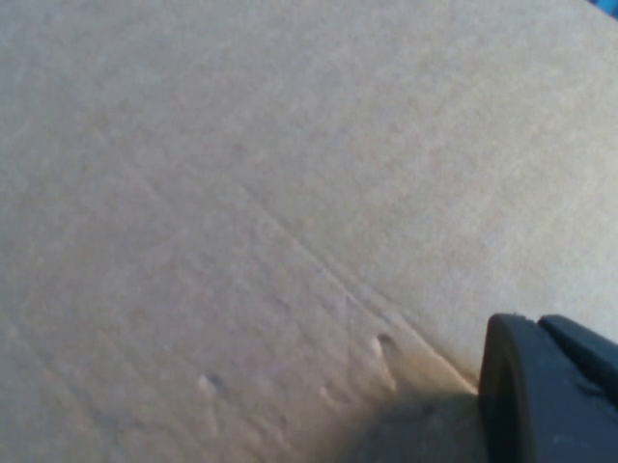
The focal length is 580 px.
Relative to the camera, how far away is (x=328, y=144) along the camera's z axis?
159 mm

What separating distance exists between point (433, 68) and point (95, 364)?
0.430ft

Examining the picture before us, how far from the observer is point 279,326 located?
12.8cm

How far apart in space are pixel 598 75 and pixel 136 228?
0.16 metres

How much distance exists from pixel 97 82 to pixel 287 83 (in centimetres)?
5.2

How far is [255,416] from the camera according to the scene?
117 mm

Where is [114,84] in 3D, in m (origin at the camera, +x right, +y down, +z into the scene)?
(-0.050, -0.041, 0.157)

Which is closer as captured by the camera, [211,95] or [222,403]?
[222,403]

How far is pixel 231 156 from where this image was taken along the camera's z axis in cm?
15.1

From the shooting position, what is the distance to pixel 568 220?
0.524 ft

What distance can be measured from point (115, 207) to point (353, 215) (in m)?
0.06

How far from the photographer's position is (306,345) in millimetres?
127

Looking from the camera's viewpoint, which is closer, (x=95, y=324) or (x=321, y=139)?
(x=95, y=324)

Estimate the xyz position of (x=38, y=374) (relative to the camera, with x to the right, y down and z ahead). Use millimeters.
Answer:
(-51, 26, 115)

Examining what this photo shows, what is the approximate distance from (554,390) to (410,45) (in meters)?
0.13

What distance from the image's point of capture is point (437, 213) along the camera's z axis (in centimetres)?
15.3

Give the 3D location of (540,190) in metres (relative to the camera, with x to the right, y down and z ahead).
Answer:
(0.066, -0.014, 0.164)

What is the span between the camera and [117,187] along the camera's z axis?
5.51 inches

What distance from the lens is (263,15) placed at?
0.18 metres

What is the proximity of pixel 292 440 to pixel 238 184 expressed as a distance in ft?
0.21

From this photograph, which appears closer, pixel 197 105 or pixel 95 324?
pixel 95 324
